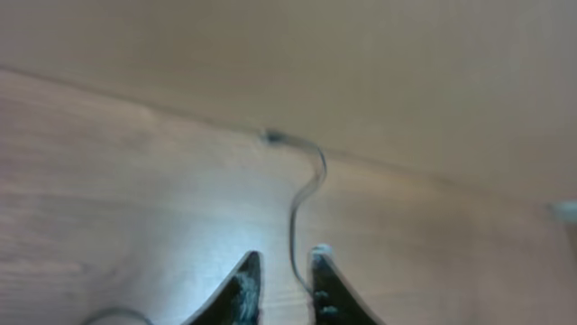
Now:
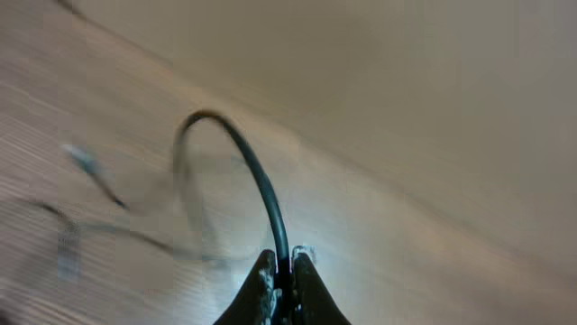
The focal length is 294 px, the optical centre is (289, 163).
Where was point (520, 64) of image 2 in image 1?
out of view
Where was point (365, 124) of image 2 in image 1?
[209, 79]
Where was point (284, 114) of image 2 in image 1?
[129, 88]
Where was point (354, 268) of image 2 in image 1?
[243, 227]
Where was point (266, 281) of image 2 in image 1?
on the gripper
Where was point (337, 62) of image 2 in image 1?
[142, 14]
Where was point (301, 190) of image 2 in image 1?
[170, 164]
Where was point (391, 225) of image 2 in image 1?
[275, 176]
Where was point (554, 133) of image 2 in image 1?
[365, 47]
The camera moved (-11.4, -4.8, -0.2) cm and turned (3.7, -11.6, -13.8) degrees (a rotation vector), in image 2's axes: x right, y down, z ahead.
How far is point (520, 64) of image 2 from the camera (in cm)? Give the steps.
In image 1: out of view, so can't triangulate
Depth by eye ≈ 27.6 cm
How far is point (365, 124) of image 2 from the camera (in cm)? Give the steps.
In image 1: (209, 79)
Lens distortion: small
Without the rotation = (209, 79) rotated by (-3.7, 11.6, 13.8) degrees = (290, 92)
Disparity in x = 290 − 365 = -75 px
Pixels from centre = 290 − 289 = 1 px
Depth = (focal length × move right − pixels from centre × move ahead) ÷ disparity = (294 × (-11.4) − 1 × (-0.2)) ÷ (-75) = (-3351.6 − (-0.2)) ÷ (-75) = -3351.4 ÷ (-75) = 44.7 cm
